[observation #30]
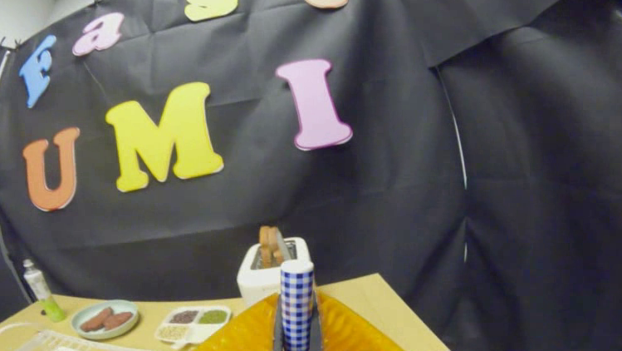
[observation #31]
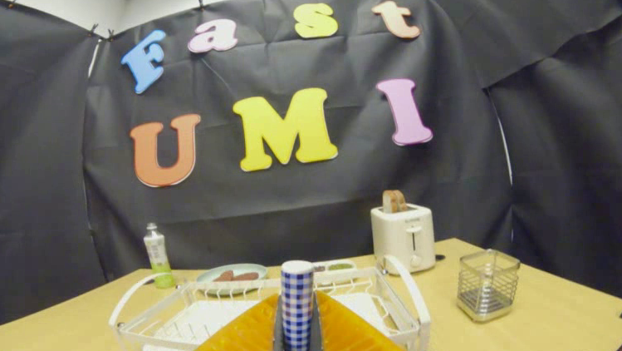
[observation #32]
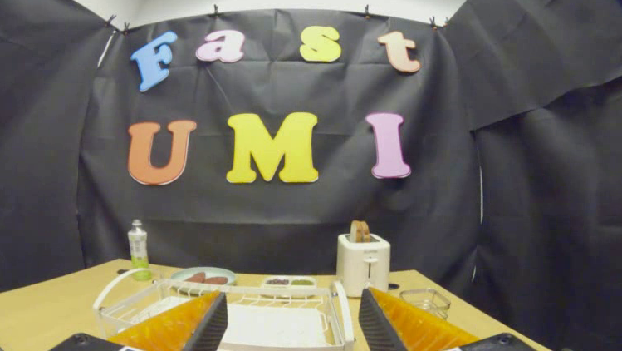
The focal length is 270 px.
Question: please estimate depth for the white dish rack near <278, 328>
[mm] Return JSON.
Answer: {"result_mm": 435}

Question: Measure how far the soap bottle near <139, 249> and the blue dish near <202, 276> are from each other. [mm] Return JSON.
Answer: {"result_mm": 222}

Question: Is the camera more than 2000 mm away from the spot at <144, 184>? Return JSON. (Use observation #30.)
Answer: {"result": false}

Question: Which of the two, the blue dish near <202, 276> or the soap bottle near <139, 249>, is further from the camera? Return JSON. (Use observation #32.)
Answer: {"result": "blue dish"}

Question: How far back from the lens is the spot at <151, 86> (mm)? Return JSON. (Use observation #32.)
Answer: {"result_mm": 1006}

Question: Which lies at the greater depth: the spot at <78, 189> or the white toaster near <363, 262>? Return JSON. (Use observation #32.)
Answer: {"result": "spot at <78, 189>"}

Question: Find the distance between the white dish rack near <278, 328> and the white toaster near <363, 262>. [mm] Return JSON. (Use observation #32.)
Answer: {"result_mm": 293}

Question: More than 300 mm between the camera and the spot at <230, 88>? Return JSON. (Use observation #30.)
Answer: {"result": true}

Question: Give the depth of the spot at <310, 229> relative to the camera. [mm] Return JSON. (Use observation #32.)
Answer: {"result_mm": 964}

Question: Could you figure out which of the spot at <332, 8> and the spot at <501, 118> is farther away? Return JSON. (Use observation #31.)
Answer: {"result": "spot at <332, 8>"}

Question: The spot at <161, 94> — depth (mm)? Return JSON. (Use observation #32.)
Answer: {"result_mm": 1009}

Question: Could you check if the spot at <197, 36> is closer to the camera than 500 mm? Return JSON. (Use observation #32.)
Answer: {"result": false}

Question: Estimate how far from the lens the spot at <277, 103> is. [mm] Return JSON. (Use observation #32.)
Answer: {"result_mm": 1049}

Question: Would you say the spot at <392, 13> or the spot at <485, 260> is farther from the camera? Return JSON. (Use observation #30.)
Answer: {"result": "spot at <392, 13>"}

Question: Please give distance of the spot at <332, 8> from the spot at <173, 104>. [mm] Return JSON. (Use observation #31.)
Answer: {"result_mm": 887}

